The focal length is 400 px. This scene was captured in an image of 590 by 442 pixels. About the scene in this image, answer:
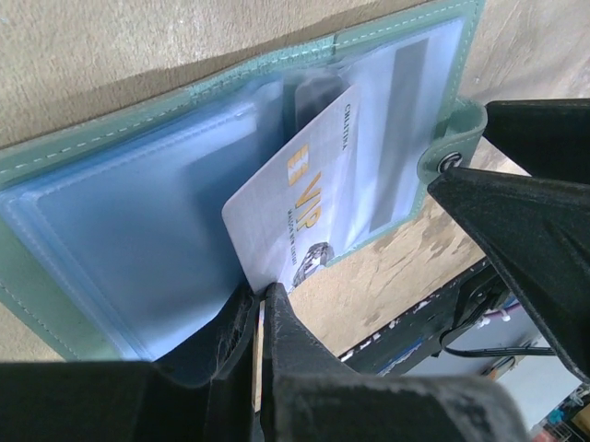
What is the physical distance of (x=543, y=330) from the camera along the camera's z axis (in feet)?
0.428

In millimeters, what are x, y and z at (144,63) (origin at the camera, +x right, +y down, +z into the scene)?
(-33, -35, 86)

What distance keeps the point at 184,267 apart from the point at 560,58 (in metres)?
0.197

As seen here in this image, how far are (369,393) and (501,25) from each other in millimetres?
163

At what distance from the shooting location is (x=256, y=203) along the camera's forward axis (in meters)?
0.106

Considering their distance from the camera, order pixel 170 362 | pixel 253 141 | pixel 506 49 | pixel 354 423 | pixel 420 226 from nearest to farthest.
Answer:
pixel 354 423
pixel 170 362
pixel 253 141
pixel 506 49
pixel 420 226

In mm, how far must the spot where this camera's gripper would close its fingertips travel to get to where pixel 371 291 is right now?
104

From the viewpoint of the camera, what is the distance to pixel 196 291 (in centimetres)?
13.3

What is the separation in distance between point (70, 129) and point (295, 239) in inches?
2.97

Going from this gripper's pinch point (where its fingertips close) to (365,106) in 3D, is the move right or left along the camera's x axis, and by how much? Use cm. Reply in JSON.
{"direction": "right", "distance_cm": 3.4}

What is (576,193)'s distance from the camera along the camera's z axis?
0.109 meters

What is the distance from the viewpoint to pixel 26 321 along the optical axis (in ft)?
0.353

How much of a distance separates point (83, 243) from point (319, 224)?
7.8 centimetres

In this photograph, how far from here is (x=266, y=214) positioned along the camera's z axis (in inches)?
4.43

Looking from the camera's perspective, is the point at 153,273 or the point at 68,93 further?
the point at 153,273

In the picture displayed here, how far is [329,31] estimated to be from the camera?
0.109 metres

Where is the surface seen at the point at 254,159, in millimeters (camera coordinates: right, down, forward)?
(-11, -17, 112)

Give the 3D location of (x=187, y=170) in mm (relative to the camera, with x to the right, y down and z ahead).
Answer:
(-27, -13, 100)

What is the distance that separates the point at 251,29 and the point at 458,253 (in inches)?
9.09

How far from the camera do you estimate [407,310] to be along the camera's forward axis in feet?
0.954

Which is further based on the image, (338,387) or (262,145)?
(262,145)

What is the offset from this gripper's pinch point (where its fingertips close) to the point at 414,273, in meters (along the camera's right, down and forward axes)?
(0.088, 0.007, 0.107)

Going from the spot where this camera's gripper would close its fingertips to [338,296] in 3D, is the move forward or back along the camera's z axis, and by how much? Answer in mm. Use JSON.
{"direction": "forward", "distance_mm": 66}

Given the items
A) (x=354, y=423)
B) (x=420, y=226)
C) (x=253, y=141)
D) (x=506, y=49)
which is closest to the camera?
(x=354, y=423)

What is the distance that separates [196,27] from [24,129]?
4.3 centimetres

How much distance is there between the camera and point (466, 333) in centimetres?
41.3

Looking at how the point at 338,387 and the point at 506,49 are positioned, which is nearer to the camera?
the point at 338,387
